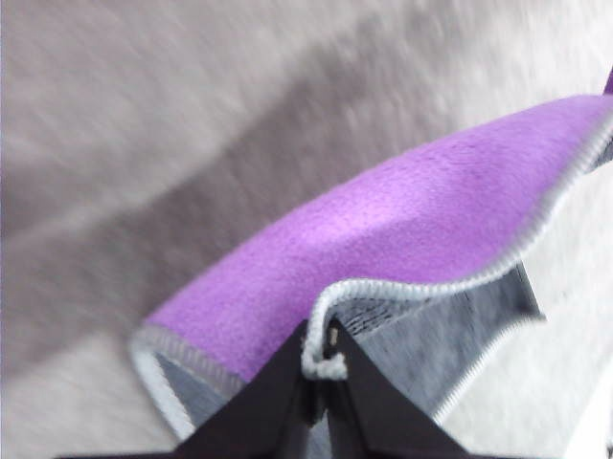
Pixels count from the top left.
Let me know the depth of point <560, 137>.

About 19 centimetres.

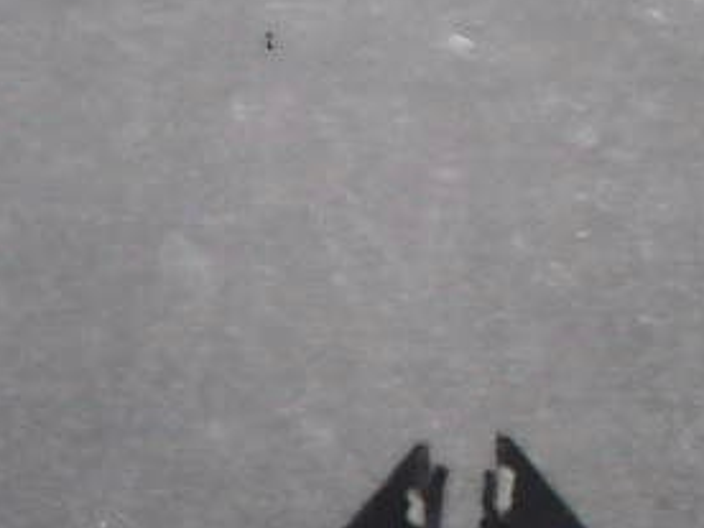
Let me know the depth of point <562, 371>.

About 31 centimetres.

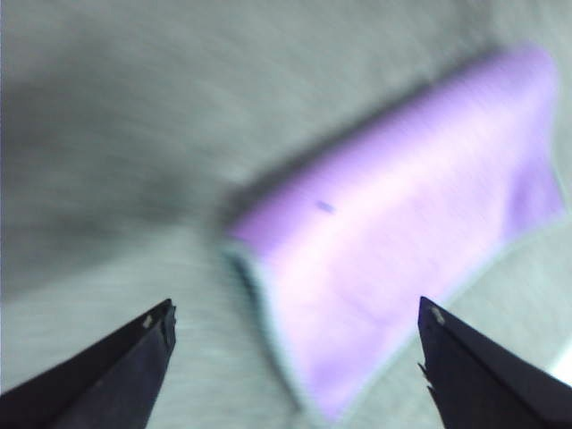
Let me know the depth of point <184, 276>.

About 17 centimetres.

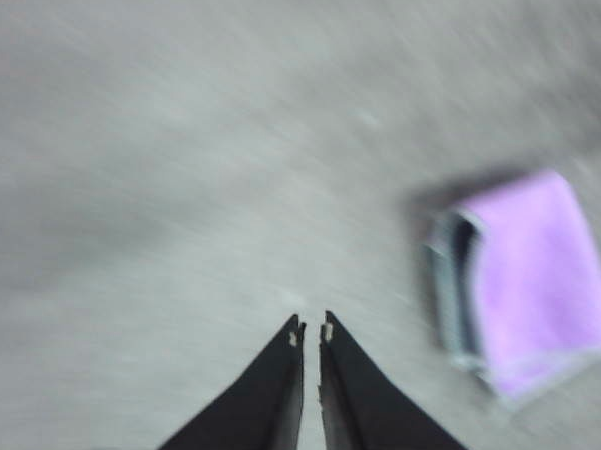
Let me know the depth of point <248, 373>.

About 9 centimetres.

